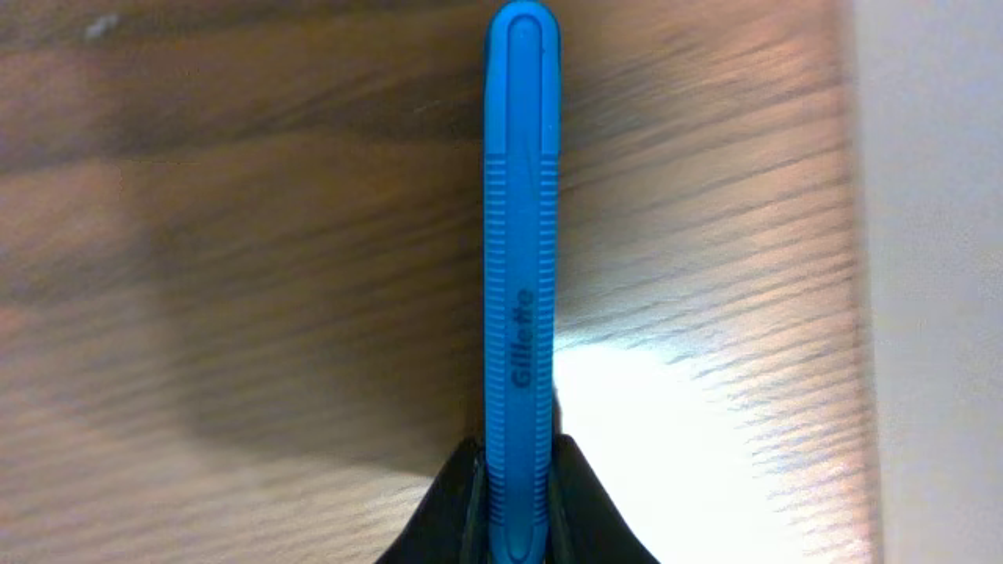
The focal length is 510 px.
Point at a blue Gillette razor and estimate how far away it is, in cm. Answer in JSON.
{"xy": [524, 36], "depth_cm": 6.8}
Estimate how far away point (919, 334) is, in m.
0.10
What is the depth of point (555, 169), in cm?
7.2
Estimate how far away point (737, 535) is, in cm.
10.7
